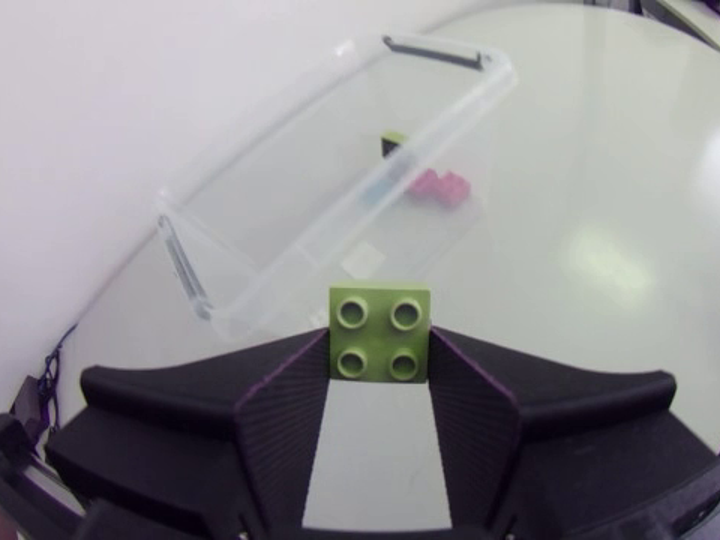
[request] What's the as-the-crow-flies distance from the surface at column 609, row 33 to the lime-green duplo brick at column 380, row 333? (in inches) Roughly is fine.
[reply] about 32 inches
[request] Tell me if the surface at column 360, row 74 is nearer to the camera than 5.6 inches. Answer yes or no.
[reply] no
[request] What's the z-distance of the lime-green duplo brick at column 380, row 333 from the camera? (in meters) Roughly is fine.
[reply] about 0.10 meters
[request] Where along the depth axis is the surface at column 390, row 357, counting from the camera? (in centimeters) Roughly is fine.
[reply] about 10 centimeters
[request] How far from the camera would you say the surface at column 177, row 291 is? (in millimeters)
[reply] about 457 millimeters
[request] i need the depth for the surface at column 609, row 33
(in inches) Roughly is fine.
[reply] about 17 inches
